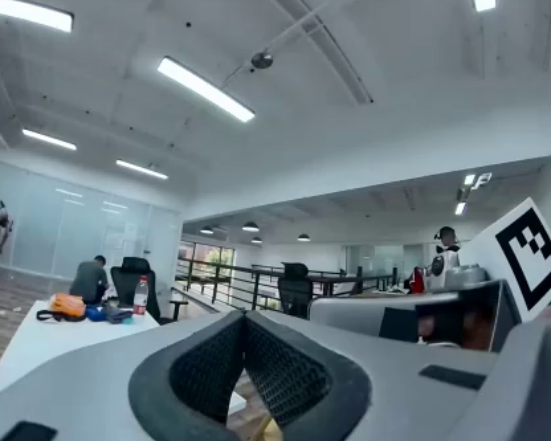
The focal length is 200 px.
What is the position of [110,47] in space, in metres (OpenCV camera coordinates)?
(-2.358, -2.642, 1.762)

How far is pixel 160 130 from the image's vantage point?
397.2cm

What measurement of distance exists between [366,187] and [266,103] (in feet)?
7.198

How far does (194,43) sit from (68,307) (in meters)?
3.200

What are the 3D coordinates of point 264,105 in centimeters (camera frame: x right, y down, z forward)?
(-15.4, -205.6, 326.0)

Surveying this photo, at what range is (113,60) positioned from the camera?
6.552 ft

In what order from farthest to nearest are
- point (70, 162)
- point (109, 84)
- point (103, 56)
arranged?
point (70, 162) → point (109, 84) → point (103, 56)

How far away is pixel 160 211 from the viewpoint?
533.2 centimetres

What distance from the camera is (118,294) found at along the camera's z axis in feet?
4.956

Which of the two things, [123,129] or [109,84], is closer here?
[109,84]

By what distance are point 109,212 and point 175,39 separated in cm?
443.1

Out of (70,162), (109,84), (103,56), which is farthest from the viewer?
(70,162)

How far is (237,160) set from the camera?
4579 mm

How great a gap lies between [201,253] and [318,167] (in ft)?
13.609

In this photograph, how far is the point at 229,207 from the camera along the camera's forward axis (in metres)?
4.398

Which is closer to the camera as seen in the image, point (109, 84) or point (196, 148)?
point (109, 84)

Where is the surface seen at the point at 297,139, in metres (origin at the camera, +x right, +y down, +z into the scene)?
(0.425, -1.476, 3.532)

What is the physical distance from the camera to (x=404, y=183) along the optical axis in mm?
2324

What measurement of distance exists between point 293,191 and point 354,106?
1.712 metres

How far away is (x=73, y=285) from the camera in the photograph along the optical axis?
1.935 m

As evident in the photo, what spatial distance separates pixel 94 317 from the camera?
0.638m

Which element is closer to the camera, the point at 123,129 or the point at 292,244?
the point at 123,129

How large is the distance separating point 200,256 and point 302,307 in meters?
4.321
